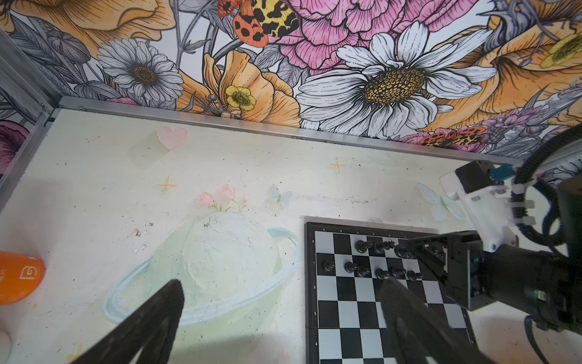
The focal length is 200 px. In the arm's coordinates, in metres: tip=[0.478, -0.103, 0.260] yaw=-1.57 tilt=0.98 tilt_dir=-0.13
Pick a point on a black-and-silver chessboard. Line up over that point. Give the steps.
Black-and-silver chessboard: pixel (346, 302)
Spot straight below the gripper: (249, 295)
Offset right in the picture ~ 0.148 m
Offset up in the picture ~ -0.009 m
Picture right, in the arm's axes = (cos(yaw), sin(yaw)) = (cos(-1.57), sin(-1.57)) = (0.001, -1.000)
Picture up, in the arm's axes = (-sin(yaw), cos(yaw)) = (1.000, 0.001)
Move = offset right * picture right + offset up * picture up = 0.148 * (0.001, -1.000) + (-0.009) * (1.000, 0.001) = (-0.009, -0.148) m
Target = tip + move = (0.478, -0.103) + (-0.009, -0.148) = (0.469, -0.251) m
Distance to move = sqrt((-0.009)**2 + (-0.148)**2) = 0.148 m
Lined up before moving (within 0.02 m)? 0.148 >= 0.02, so no
